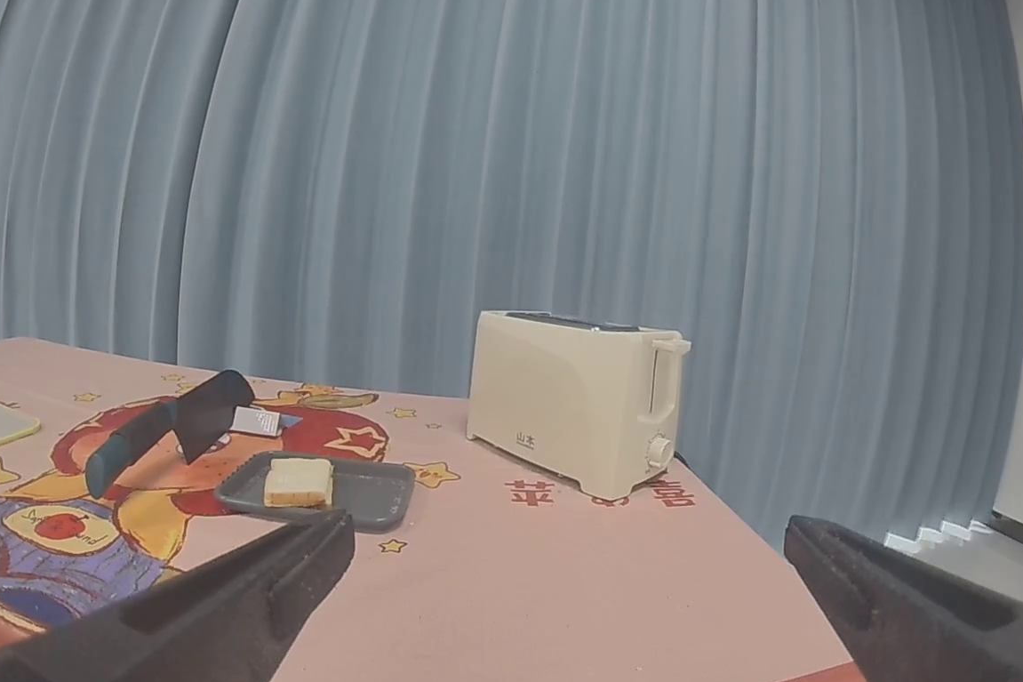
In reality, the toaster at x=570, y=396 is fifteen centimetres wide.
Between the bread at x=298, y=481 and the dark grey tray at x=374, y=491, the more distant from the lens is the dark grey tray.
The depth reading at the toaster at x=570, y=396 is forty-four centimetres.
